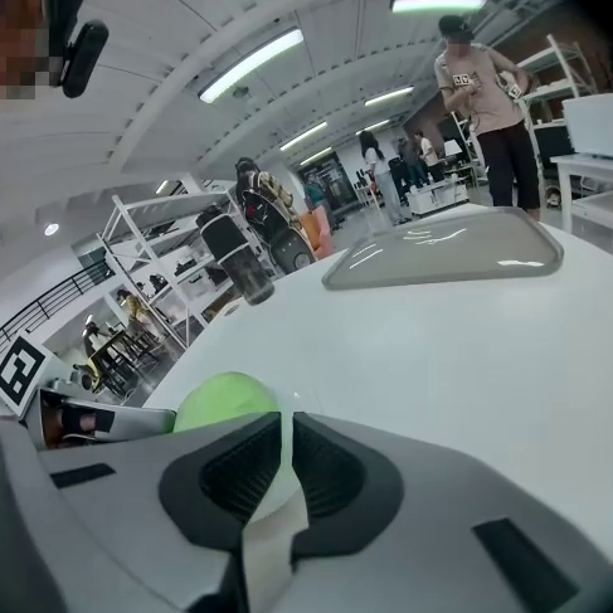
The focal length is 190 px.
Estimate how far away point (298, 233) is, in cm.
148.7
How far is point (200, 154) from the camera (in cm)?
281.7
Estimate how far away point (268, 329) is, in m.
0.335
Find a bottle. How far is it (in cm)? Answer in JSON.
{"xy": [227, 242], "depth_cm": 40.3}
